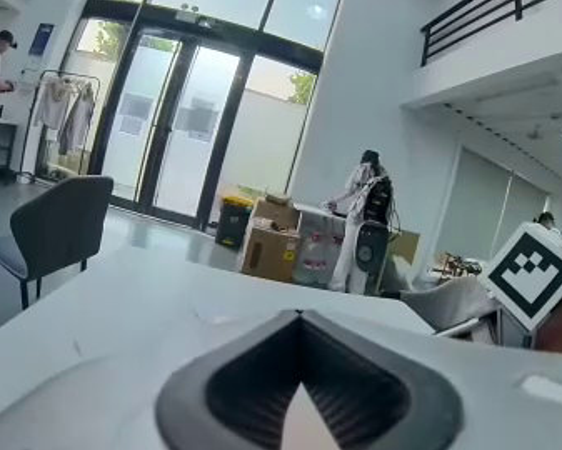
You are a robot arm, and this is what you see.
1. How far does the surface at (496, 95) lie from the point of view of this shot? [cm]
It's about 197.2 cm away.
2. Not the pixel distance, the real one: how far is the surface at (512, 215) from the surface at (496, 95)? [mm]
2698 mm
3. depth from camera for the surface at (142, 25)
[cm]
Close to 233.6 cm.
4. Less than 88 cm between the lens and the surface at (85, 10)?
no
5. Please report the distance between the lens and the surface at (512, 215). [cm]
It's 352.5 cm away.
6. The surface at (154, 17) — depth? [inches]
That's 91.2 in.
